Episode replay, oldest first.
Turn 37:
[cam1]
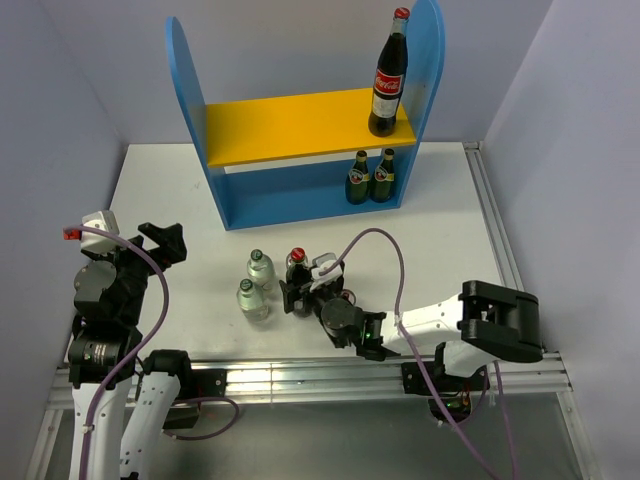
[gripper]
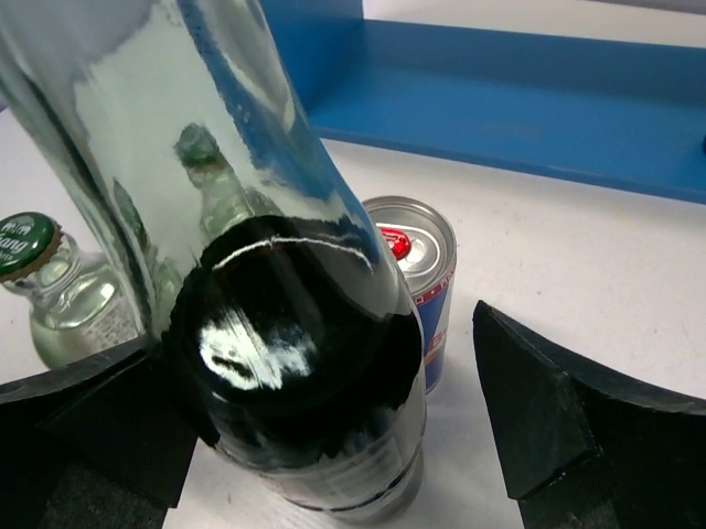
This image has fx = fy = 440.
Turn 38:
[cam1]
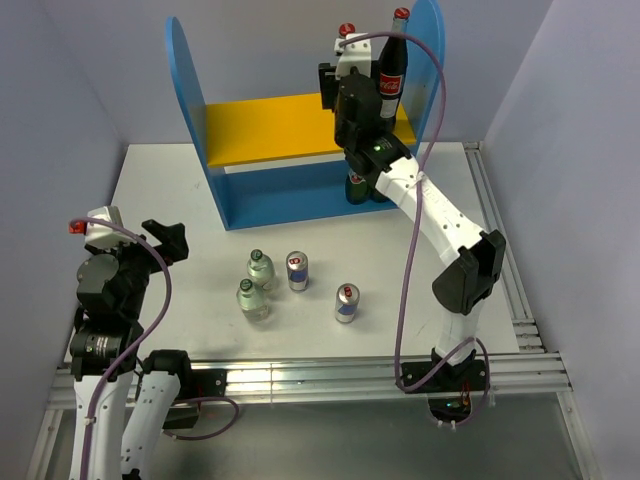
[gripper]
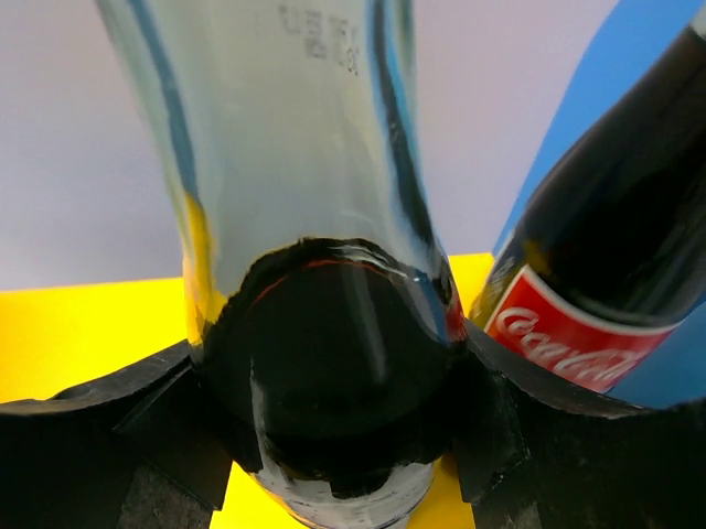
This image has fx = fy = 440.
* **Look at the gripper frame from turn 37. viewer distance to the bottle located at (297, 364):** 8 cm.
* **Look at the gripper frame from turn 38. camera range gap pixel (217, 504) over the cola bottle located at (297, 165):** 3 cm.
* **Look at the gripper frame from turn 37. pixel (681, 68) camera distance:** 40 cm.
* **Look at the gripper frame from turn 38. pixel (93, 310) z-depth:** 30 cm.
